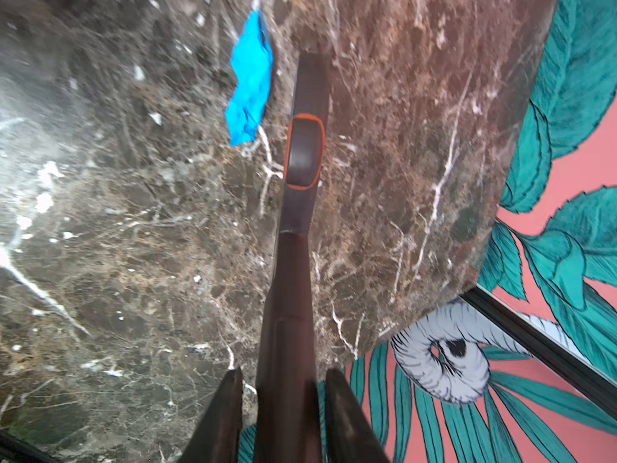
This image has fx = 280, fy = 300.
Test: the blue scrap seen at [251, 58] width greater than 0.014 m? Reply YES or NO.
YES

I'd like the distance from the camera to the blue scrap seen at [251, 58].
21.4 cm

